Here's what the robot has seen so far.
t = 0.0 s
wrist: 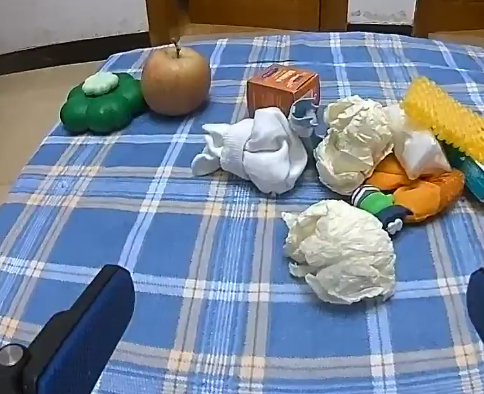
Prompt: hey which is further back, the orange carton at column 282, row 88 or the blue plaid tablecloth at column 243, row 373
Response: the orange carton

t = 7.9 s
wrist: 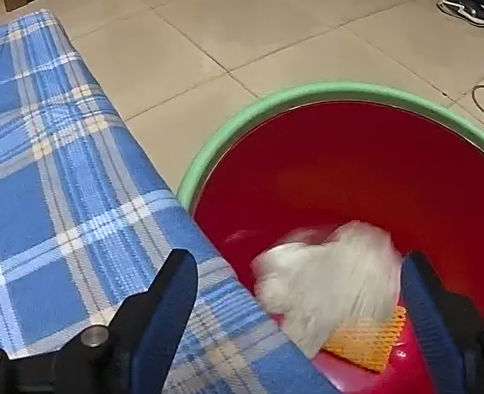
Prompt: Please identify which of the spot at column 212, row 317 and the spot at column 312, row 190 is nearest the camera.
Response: the spot at column 212, row 317

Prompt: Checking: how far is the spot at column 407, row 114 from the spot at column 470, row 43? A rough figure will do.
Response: 139 centimetres

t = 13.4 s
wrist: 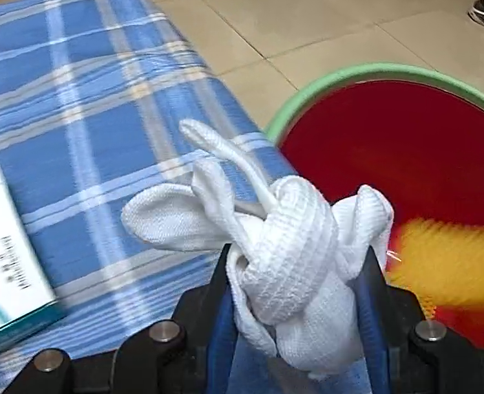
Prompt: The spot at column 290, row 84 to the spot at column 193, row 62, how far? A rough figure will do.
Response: 88 centimetres

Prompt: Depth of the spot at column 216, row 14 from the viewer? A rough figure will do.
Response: 129 centimetres

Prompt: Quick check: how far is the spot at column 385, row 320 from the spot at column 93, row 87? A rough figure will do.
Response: 23 centimetres

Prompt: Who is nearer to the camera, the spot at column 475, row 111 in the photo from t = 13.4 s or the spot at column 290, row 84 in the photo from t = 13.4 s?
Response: the spot at column 475, row 111 in the photo from t = 13.4 s

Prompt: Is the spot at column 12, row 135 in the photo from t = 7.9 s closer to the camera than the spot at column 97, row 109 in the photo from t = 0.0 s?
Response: yes

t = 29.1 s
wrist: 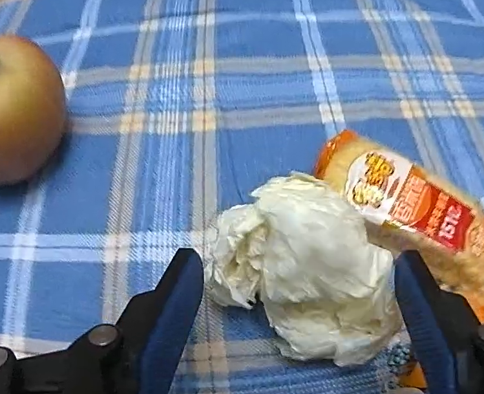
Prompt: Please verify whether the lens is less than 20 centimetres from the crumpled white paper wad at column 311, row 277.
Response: yes

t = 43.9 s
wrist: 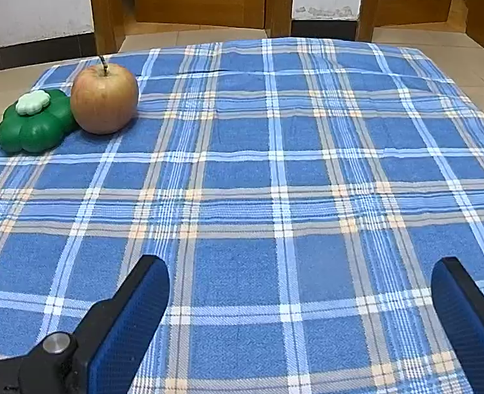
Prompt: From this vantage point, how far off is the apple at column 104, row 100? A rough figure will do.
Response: 34 centimetres

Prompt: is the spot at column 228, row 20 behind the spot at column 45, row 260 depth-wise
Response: yes

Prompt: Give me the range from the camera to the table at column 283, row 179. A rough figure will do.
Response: 32 centimetres

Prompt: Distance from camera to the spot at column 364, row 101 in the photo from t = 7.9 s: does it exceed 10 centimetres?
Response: yes

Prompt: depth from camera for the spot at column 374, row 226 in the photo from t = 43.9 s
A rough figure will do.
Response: 28 centimetres

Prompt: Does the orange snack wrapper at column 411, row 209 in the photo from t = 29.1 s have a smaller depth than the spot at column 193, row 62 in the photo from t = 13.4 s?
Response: yes

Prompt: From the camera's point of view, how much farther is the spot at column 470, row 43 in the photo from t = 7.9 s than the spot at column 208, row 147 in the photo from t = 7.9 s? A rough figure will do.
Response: 105 centimetres

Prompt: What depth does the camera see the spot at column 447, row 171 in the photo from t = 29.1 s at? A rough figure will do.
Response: 18 centimetres

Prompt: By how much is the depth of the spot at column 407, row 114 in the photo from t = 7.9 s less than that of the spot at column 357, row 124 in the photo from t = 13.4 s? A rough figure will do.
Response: 5 centimetres

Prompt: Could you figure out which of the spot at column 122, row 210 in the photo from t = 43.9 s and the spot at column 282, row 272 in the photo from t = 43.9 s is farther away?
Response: the spot at column 122, row 210 in the photo from t = 43.9 s

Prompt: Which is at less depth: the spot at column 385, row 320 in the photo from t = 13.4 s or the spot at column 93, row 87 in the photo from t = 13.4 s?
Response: the spot at column 385, row 320 in the photo from t = 13.4 s

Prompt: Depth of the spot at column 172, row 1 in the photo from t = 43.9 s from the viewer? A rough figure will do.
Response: 204 centimetres

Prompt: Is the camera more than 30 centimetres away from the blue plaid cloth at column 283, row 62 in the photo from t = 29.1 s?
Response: no

